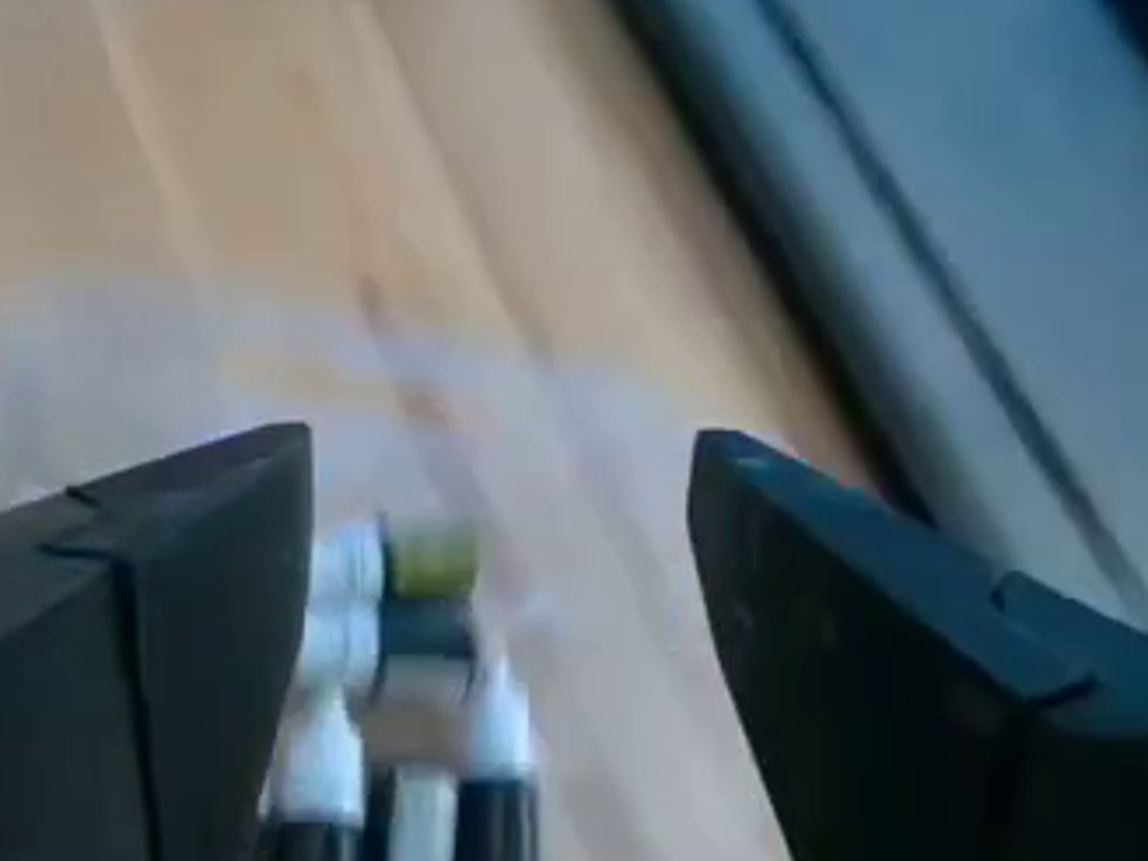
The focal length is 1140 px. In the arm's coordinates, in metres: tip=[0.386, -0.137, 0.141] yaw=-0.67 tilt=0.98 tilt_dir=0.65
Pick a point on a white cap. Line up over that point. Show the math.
White cap: at (323, 764)
Spot straight below the gripper: (202, 767)
Offset right in the picture ≈ 0.020 m
Offset up in the picture ≈ -0.002 m
Picture right, in the arm's axes = (cos(yaw), sin(yaw)) = (cos(-0.67), sin(-0.67)) = (0.784, -0.621)
Picture up, in the arm's axes = (-sin(yaw), cos(yaw)) = (0.621, 0.784)
Move = offset right × picture right + offset up × picture up = 0.020 × (0.784, -0.621) + (-0.002) × (0.621, 0.784) = (0.014, -0.014) m
Target = tip + move = (0.386, -0.137) + (0.014, -0.014) = (0.400, -0.151) m
Distance to move = √(0.014² + (-0.014)²) = 0.01980 m
Lined up before the move (within 0.02 m)? 0.01980 < 0.02, so yes
